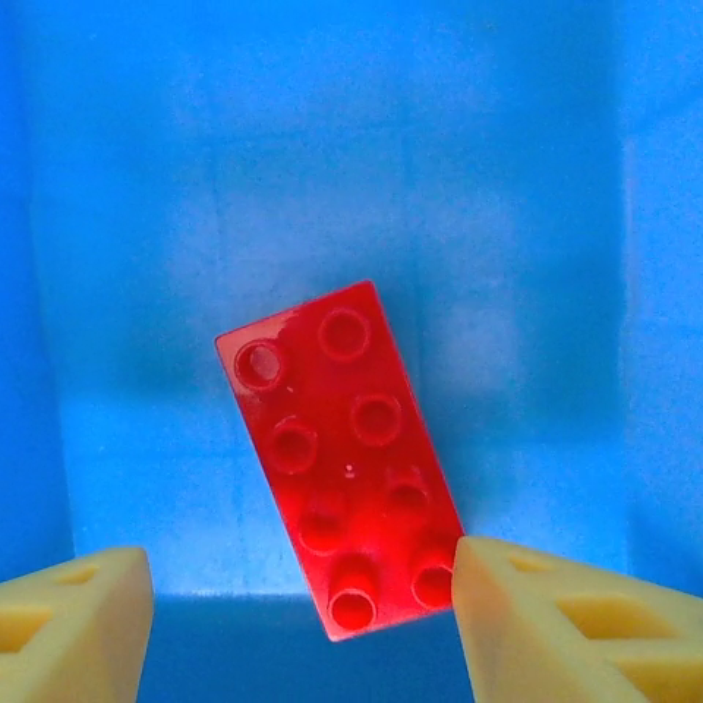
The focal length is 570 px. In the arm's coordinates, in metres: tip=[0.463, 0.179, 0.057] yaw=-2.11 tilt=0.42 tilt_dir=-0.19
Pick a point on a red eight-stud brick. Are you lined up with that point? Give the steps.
Red eight-stud brick: pixel (344, 456)
Spot straight below the gripper: (310, 542)
Error right in the picture ≈ 0.006 m
Error up in the picture ≈ 0.015 m
Picture right, in the arm's axes = (cos(yaw), sin(yaw)) = (cos(-2.11), sin(-2.11)) = (-0.513, -0.858)
Picture up, in the arm's axes = (-sin(yaw), cos(yaw)) = (0.858, -0.513)
Move = error right × picture right + error up × picture up = 0.006 × (-0.513, -0.858) + 0.015 × (0.858, -0.513) = (0.010, -0.013) m
Target = tip + move = (0.463, 0.179) + (0.010, -0.013) = (0.473, 0.166) m
Distance to move = √(0.010² + (-0.013)²) = 0.016 m
Lined up (within 0.02 m)? 0.016 < 0.02, so yes
